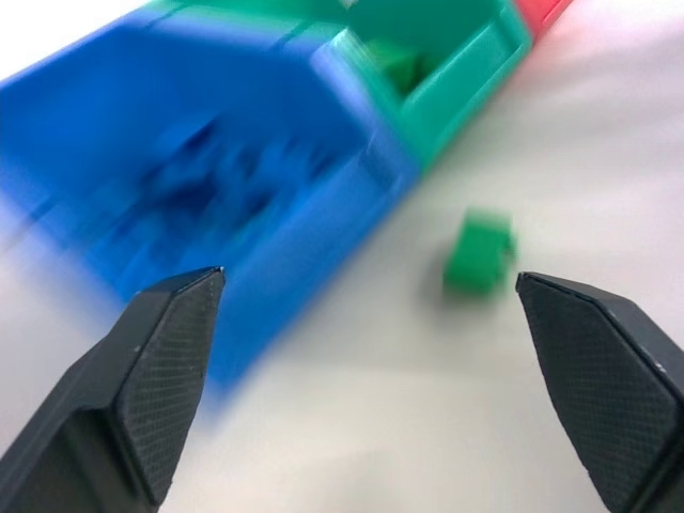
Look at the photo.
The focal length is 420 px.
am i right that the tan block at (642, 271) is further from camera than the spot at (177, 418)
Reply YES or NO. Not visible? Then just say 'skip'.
skip
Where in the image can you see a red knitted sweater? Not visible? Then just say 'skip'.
skip
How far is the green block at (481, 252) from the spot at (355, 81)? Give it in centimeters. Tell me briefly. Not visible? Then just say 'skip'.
About 8.3 cm.
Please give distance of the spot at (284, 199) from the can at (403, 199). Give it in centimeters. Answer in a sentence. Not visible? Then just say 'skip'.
skip
